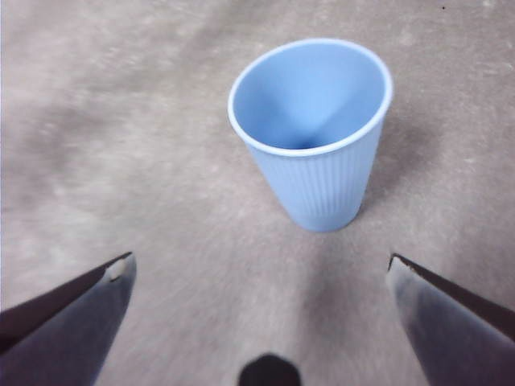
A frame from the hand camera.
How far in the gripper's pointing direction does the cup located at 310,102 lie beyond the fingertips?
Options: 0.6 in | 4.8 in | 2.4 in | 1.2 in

4.8 in

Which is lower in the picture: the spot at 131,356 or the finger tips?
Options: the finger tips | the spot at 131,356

the spot at 131,356

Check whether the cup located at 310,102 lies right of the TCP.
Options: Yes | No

Yes

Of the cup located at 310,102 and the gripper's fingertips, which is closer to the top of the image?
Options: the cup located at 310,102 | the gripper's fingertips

the cup located at 310,102

